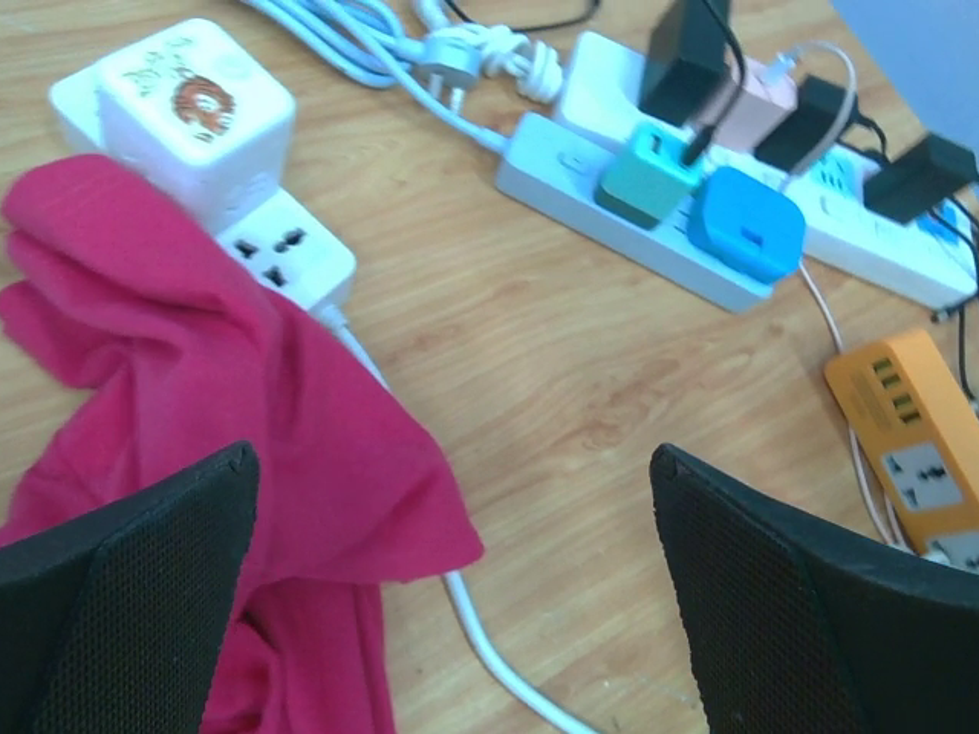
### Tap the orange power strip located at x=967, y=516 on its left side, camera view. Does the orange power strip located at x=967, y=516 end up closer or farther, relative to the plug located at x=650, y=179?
Farther

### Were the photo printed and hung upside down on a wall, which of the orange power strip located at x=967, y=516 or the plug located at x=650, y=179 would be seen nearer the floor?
The plug

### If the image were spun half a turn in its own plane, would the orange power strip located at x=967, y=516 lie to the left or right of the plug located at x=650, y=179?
Left

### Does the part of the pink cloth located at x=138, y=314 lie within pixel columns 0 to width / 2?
Yes

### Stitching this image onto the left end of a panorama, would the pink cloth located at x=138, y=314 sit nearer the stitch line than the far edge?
No

